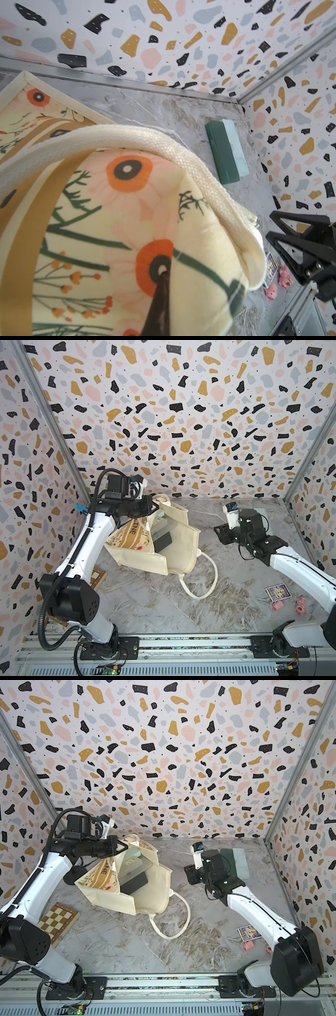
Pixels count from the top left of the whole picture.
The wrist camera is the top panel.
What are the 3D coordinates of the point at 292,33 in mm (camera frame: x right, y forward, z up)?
(363, 542, 365)

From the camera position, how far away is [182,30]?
1.385 feet

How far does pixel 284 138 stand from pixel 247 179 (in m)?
0.250

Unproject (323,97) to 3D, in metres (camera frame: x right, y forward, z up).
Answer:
(0.544, 0.637, 0.228)

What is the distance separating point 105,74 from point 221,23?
29.4cm

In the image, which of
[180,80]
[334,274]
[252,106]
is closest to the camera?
[334,274]

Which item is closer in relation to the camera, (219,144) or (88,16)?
(88,16)

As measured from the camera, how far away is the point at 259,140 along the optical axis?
0.819m

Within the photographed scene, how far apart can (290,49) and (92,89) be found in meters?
0.636

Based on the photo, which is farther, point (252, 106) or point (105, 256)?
point (252, 106)

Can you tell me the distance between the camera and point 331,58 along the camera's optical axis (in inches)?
24.02

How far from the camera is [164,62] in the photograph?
498mm

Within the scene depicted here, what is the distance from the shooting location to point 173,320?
2.74 inches

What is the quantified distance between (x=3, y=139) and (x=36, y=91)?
100 millimetres

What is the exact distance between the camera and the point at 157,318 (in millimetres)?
66

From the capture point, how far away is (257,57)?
602 millimetres

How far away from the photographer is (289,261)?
0.863 feet

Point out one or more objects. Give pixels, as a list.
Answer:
- handle (173, 153)
